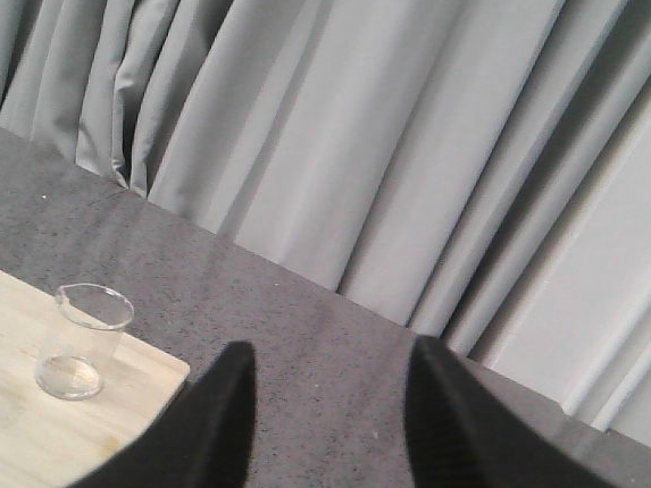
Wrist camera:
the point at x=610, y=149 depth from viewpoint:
691mm
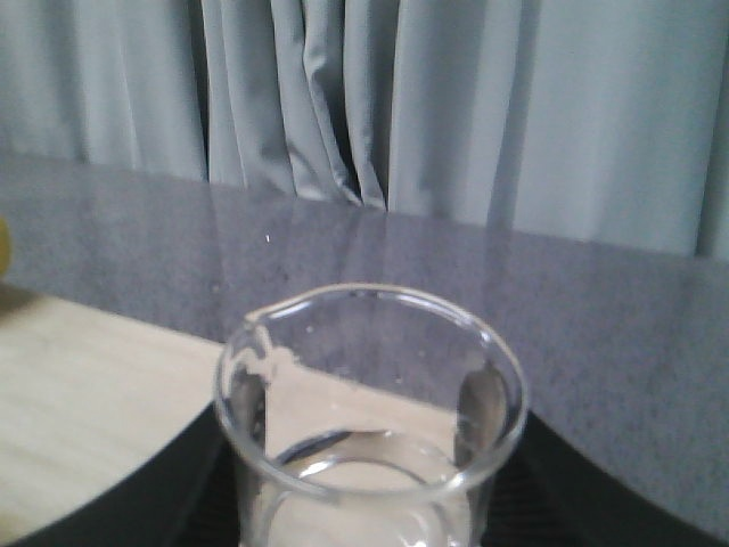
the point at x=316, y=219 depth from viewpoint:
552mm
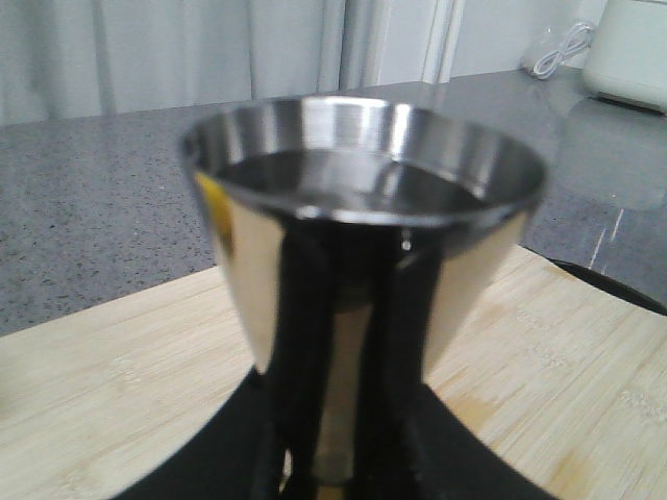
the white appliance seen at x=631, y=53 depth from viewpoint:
840mm
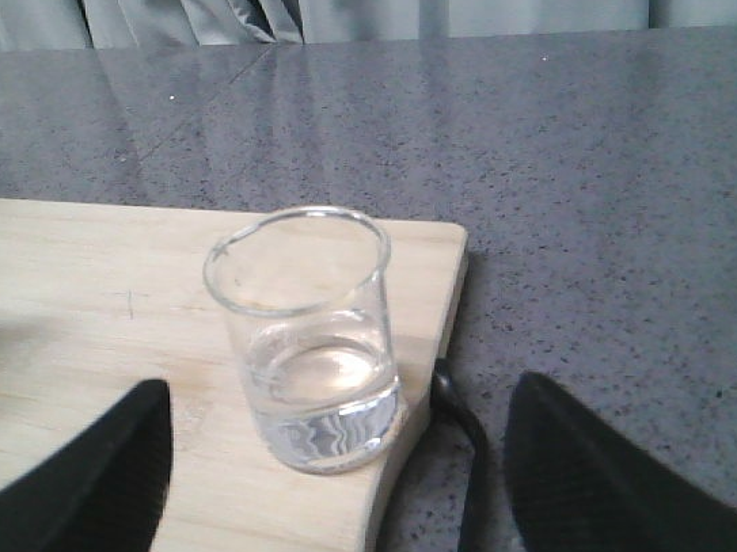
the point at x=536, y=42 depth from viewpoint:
528mm
